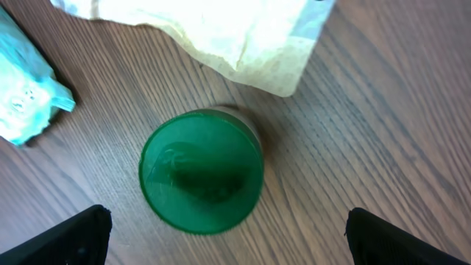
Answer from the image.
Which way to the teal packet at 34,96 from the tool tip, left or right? left
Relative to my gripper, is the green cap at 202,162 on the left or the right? left
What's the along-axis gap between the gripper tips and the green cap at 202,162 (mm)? 34
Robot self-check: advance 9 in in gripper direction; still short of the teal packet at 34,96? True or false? False.
